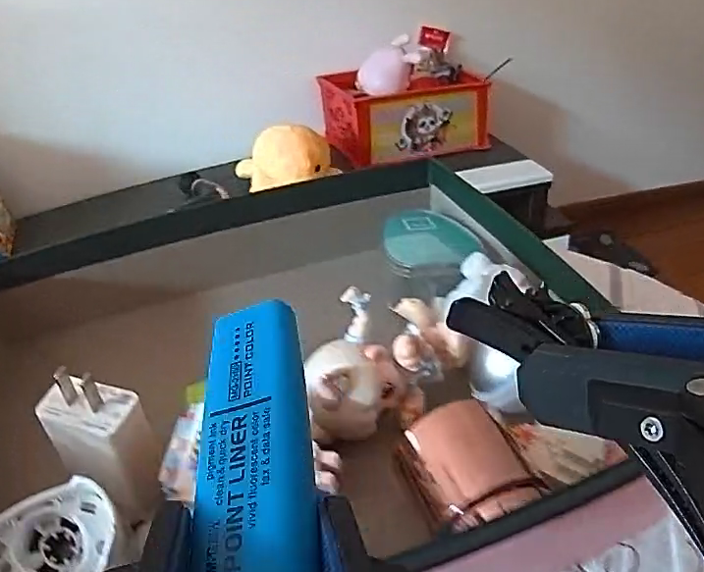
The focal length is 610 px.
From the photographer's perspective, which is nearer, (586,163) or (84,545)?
(84,545)

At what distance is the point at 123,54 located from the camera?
1116mm

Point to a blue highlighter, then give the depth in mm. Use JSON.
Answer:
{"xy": [252, 502], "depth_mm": 108}

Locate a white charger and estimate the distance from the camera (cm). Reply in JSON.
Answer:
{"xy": [93, 419], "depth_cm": 19.9}

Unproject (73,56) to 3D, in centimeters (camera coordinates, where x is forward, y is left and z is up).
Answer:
(107.2, 53.9, 48.4)

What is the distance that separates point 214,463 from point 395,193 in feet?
0.88

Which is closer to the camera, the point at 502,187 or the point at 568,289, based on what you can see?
the point at 568,289

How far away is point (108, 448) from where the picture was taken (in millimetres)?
196

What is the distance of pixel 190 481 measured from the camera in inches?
7.50

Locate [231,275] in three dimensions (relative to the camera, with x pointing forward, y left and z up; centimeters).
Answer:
(34.6, 6.9, 0.7)

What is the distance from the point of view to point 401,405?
24.8 centimetres

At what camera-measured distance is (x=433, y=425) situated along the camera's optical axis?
0.681 feet

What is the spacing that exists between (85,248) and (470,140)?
110.6 centimetres

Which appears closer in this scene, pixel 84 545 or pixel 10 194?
pixel 84 545

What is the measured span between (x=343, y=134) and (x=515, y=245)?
3.391ft

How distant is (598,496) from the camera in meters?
0.17

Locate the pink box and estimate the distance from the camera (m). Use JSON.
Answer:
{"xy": [535, 551], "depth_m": 0.173}

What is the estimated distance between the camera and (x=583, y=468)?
0.671ft

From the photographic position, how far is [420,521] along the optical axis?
0.685ft

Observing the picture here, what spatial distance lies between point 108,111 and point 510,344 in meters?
1.22
